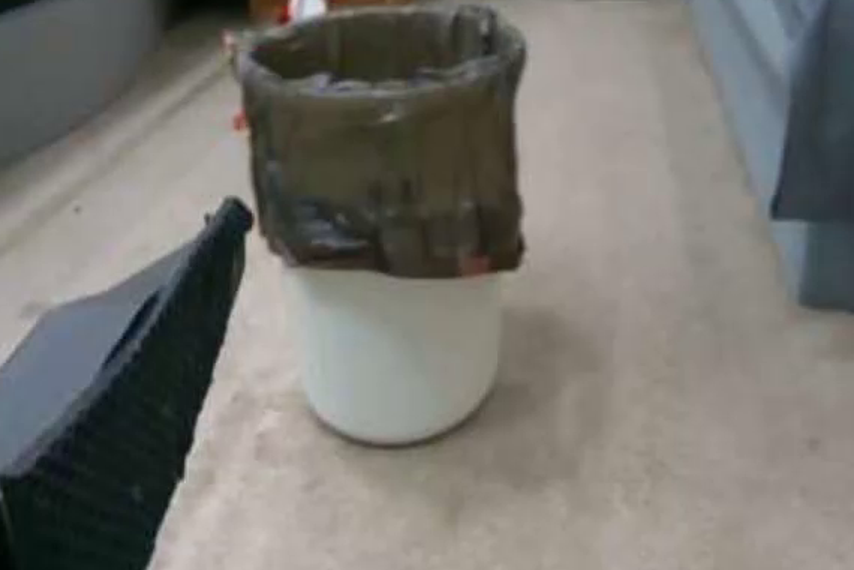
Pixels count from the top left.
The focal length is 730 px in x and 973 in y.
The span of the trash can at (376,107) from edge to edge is 8.4 inches.
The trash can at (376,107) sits 21.6 inches from the camera.
